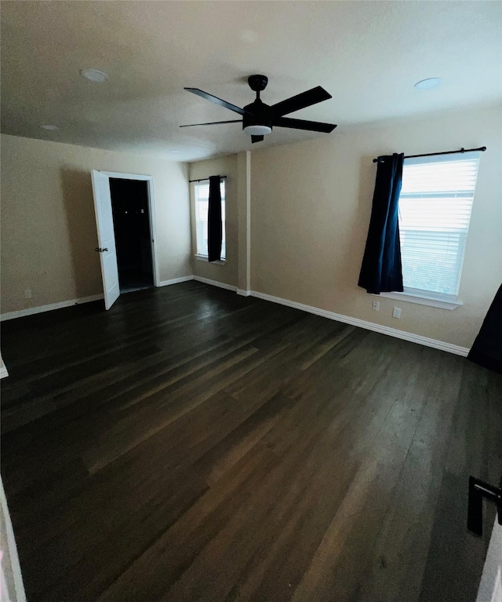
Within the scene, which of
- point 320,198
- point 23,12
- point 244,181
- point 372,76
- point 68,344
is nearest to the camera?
point 23,12

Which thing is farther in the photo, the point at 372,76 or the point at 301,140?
the point at 301,140

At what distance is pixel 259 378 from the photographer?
2.61 metres

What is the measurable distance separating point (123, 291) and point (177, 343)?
8.82 ft

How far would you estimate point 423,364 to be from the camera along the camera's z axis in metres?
2.88

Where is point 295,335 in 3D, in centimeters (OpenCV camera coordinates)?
(56, 44, 351)

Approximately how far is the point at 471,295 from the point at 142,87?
3654mm

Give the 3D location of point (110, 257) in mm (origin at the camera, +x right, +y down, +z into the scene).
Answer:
(-2313, -722, 4566)

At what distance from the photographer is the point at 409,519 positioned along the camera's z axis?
142 cm

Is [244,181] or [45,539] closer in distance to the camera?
[45,539]

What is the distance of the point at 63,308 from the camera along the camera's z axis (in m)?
4.46

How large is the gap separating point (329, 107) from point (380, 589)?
3.40 m

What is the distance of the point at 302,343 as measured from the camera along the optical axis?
330cm

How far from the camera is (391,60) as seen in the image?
184 cm

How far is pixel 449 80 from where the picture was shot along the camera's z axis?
2.10 metres

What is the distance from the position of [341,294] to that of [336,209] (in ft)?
3.79

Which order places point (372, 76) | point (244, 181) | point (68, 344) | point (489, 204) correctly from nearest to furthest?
point (372, 76) < point (489, 204) < point (68, 344) < point (244, 181)

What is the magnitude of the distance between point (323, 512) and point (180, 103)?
3306 millimetres

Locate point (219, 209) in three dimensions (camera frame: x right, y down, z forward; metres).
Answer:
(-0.59, -1.71, 5.17)

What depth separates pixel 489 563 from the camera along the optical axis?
4.01 ft

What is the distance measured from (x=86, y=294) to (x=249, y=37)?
4.45m

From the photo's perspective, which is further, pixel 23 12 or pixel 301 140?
pixel 301 140

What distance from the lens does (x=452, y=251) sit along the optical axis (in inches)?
116
